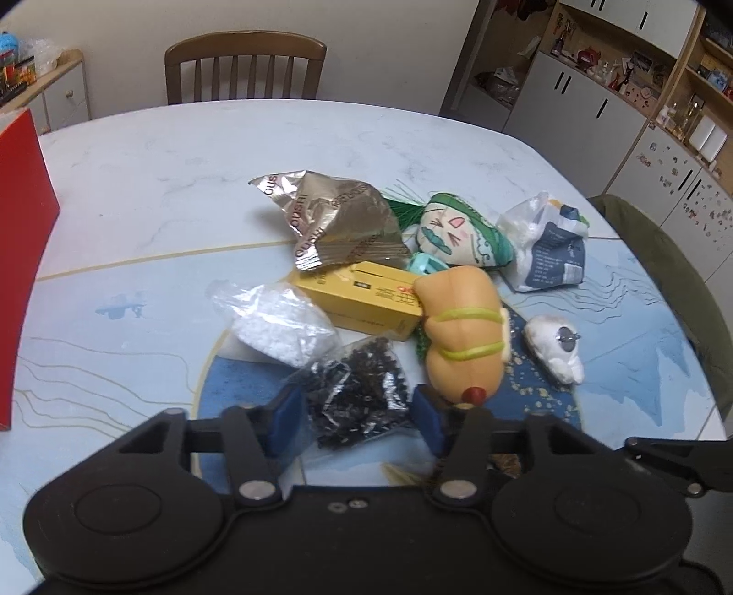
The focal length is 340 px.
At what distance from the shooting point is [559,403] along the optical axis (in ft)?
0.674

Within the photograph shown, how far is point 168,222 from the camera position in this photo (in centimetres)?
22.7

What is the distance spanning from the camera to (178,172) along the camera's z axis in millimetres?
266

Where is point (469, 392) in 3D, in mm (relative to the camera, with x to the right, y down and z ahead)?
(56, 41, 166)

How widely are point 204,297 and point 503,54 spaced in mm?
3056

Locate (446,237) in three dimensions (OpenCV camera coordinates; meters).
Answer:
(0.061, -0.053, 0.232)

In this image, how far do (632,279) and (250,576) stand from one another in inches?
19.38

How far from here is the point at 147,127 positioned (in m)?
0.312

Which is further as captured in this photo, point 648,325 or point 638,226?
point 638,226

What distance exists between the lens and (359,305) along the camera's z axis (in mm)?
184

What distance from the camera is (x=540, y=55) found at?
5.414ft

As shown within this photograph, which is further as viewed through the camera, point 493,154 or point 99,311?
point 493,154

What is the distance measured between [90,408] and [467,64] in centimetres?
329.3

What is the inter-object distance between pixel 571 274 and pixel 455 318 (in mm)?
181

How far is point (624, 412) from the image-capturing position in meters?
0.213

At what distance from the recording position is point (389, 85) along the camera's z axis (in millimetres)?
1028

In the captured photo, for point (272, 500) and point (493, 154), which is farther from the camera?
point (493, 154)

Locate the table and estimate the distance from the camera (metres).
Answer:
(138, 192), 0.242 metres
